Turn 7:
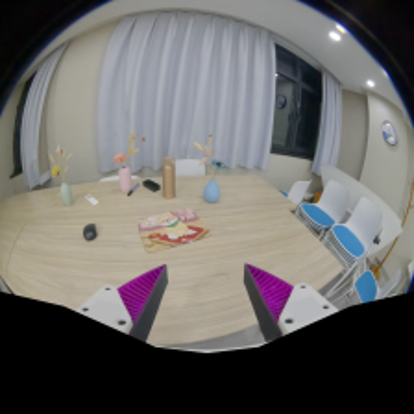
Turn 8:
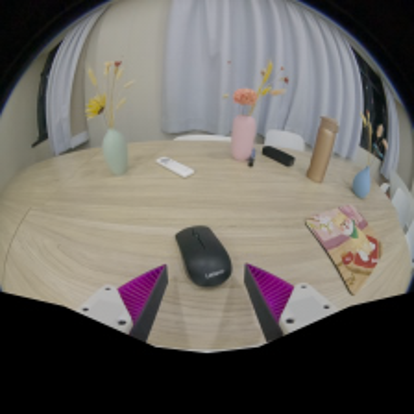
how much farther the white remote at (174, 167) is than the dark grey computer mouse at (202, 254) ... 23.2 cm
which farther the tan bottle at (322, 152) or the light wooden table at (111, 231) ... The tan bottle
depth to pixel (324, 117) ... 31.4 cm
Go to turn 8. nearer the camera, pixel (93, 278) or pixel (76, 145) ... Pixel (93, 278)
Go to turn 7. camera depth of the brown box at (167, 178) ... 76.8 cm
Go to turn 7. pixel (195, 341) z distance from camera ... 27.7 cm
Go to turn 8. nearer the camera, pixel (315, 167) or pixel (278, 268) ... Pixel (278, 268)
